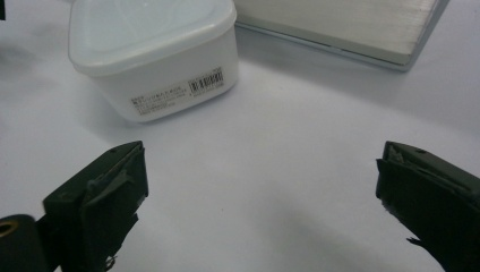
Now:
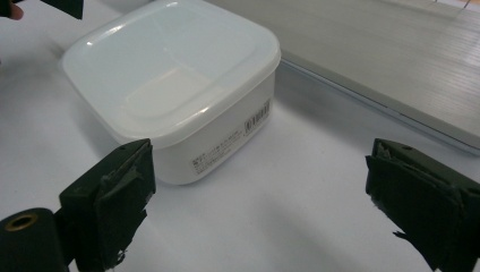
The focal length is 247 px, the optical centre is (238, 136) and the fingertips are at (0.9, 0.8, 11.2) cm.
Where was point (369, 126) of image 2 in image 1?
[320, 65]
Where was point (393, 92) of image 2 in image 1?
[334, 32]
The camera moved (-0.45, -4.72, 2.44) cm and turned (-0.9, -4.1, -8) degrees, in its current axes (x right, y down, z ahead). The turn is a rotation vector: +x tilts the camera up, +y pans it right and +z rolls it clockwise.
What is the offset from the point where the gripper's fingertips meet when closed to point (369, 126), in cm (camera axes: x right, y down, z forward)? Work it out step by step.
Match in image 1: (320, 65)
Lens distortion: small
Corrected for the turn = (320, 65) rotated by (0.9, 4.1, 8) degrees = (350, 72)
Disparity in y = 72 − 126 = -54 px
Pixels from centre = 72 − 136 = -64 px
Depth = (focal length × move down − pixels from centre × move ahead) ÷ disparity = (247 × (-4.72) − (-64) × 2.44) ÷ (-54) = (-1165.84 − (-156.16)) ÷ (-54) = -1009.68 ÷ (-54) = 18.7 cm
Right of the camera = (x − centre x) × depth ÷ focal length = (369 − 238) × 18.7 ÷ 247 = 9.9 cm
Down from the camera = (y − centre y) × depth ÷ focal length = (126 − 136) × 18.7 ÷ 247 = -0.8 cm
Offset = (right, down, depth) − fingertips = (9.9, -0.8, 18.7) − (0.9, 0.8, 11.2) = (9.0, -1.6, 7.5) cm
If I closed now, would that point be between the fingertips? no
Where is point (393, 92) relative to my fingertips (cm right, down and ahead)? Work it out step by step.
Match in image 1: (334, 32)
Lens distortion: small
Corrected for the turn = (334, 32) rotated by (0.9, 4.1, 8) degrees = (370, 40)
Disparity in y = 40 − 92 = -52 px
Pixels from centre = 40 − 136 = -96 px
Depth = (focal length × move down − pixels from centre × move ahead) ÷ disparity = (247 × (-4.72) − (-96) × 2.44) ÷ (-52) = (-1165.84 − (-234.24)) ÷ (-52) = -931.6 ÷ (-52) = 17.9 cm
Right of the camera = (x − centre x) × depth ÷ focal length = (393 − 238) × 17.9 ÷ 247 = 11.2 cm
Down from the camera = (y − centre y) × depth ÷ focal length = (92 − 136) × 17.9 ÷ 247 = -3.2 cm
Offset = (right, down, depth) − fingertips = (11.2, -3.2, 17.9) − (0.9, 0.8, 11.2) = (10.3, -4.0, 6.7) cm
If I closed now, would that point be between the fingertips? no
